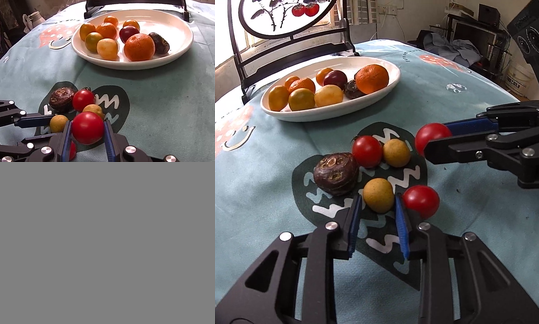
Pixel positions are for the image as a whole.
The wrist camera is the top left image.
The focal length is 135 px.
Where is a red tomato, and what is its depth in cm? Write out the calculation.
Location: (87, 131)
Edges: (88, 111), (88, 145)
Apparent size = 145 - 111 = 34 px
Actual size ≈ 3.0 cm
Depth = focal length · actual size / apparent size = 135 · 3.0 / 34 = 11.9 cm
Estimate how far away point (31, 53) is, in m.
0.359
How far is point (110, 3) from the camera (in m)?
0.421
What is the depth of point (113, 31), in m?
0.254
